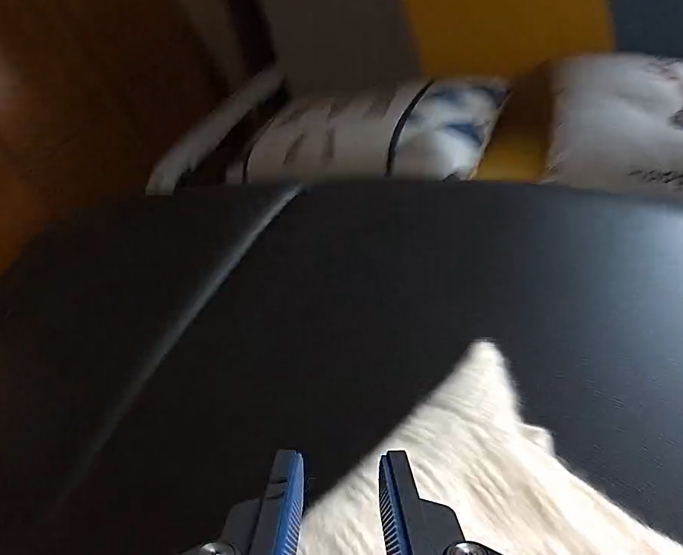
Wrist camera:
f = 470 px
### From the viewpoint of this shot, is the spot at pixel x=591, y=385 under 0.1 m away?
No

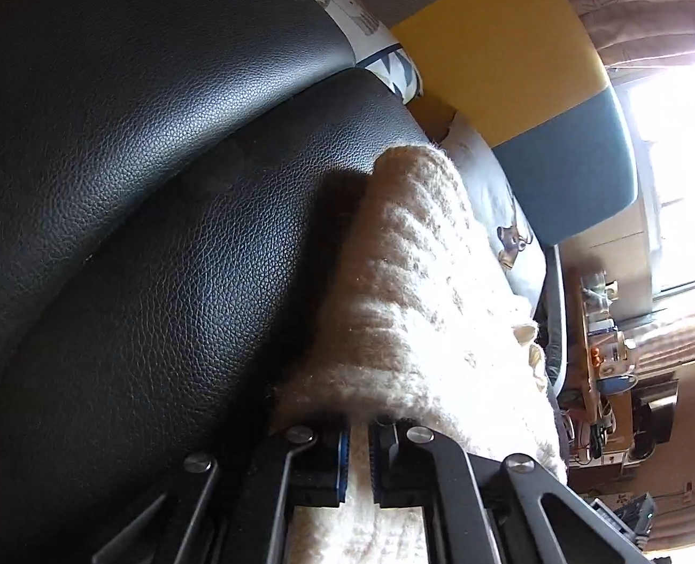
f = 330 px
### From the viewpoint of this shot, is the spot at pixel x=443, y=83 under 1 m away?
Yes

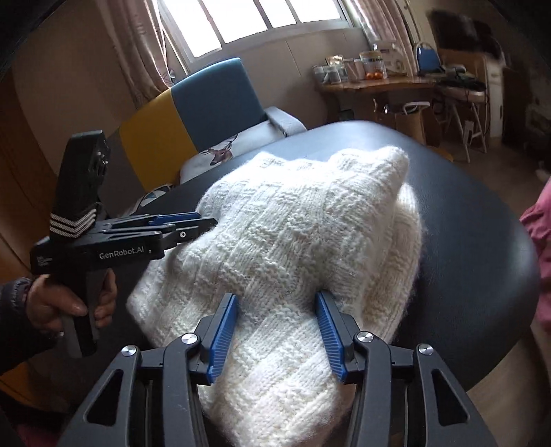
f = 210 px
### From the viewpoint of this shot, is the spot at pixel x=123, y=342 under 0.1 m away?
No

